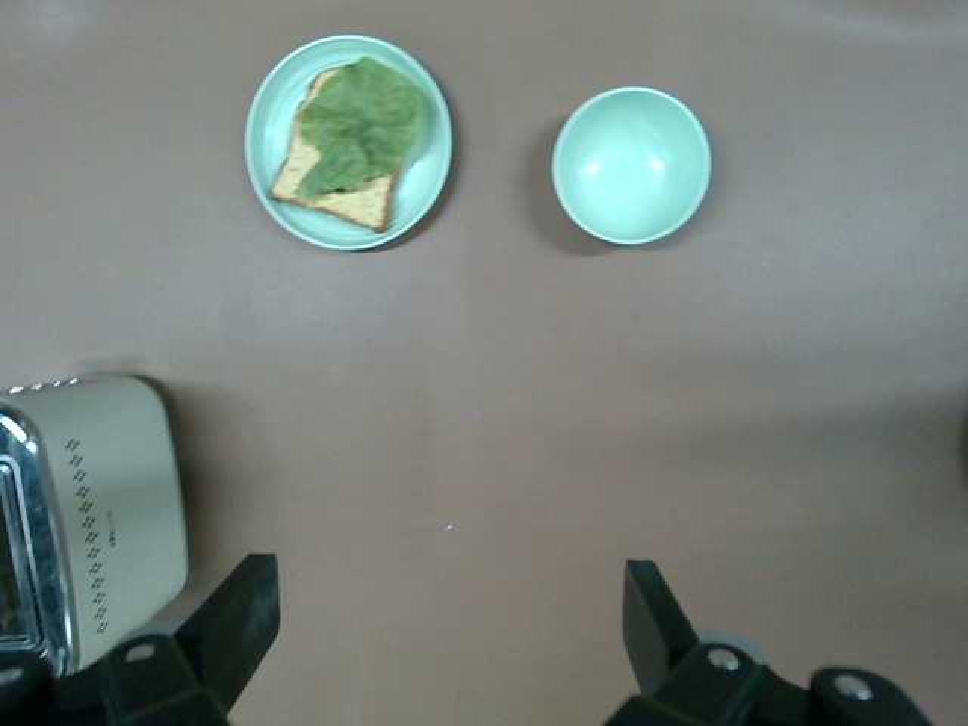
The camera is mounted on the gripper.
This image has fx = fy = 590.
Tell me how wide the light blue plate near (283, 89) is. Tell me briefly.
19.9 cm wide.
